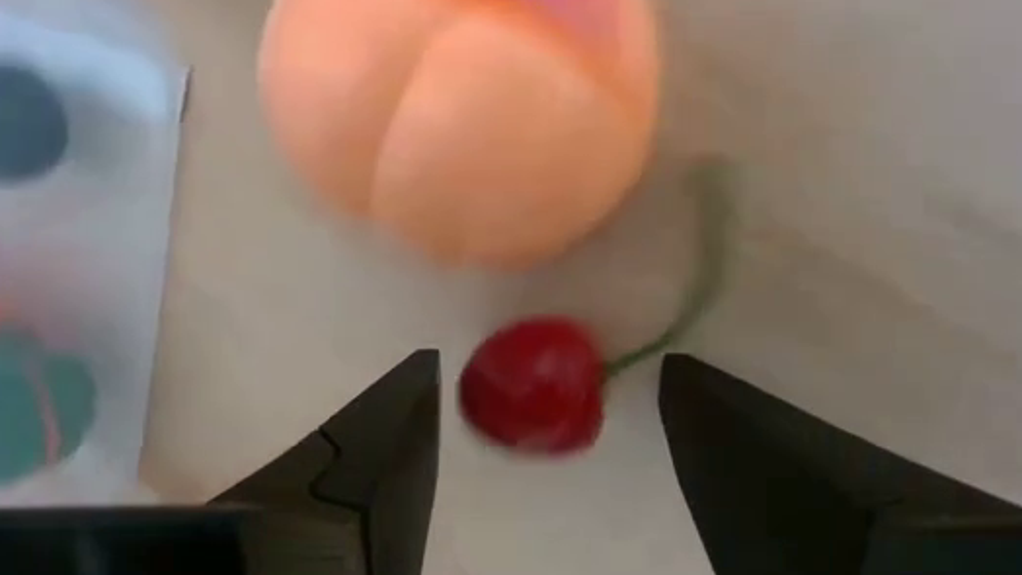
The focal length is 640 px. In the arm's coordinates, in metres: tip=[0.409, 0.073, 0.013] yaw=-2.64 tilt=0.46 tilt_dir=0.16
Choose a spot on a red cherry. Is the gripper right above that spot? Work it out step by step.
Red cherry: pixel (531, 381)
Going straight down, the gripper lands at: (545, 381)
Gap right in the image ≈ -0.002 m
Gap up in the image ≈ 0.001 m
Image right, in the arm's axes = (cos(yaw), sin(yaw)) = (cos(-2.64), sin(-2.64)) = (-0.877, -0.481)
Image up, in the arm's axes = (-sin(yaw), cos(yaw)) = (0.481, -0.877)
Move = gap right * image right + gap up * image up = -0.002 * (-0.877, -0.481) + 0.001 * (0.481, -0.877) = (0.002, 0.000) m
Goal = tip + move = (0.409, 0.073) + (0.002, 0.000) = (0.411, 0.073) m
Length of the move = sqrt(0.002^2 + 0.000^2) = 0.002 m
Lined up (within 0.02 m)? 0.002 < 0.02, so yes
